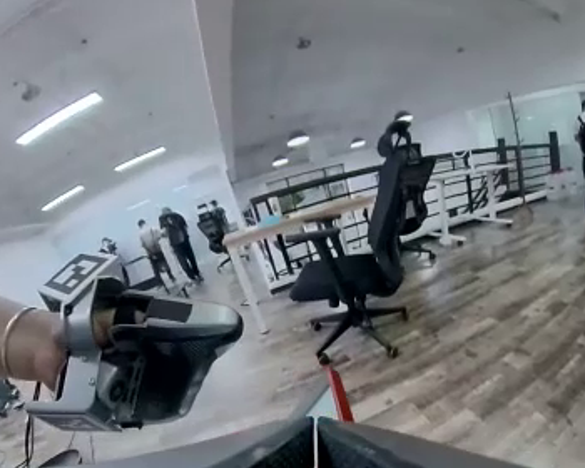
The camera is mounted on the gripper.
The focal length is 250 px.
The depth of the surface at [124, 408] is 0.5 ft.
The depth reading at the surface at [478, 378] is 2.6 ft.
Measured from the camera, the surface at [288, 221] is 5.8 ft away.
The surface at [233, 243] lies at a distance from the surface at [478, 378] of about 5.4 ft.
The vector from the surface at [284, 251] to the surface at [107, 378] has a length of 8.7 ft.
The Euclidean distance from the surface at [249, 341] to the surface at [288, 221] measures 3.1 ft.
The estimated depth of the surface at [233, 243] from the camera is 5.8 ft.
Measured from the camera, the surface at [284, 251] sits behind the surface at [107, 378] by 8.7 ft.
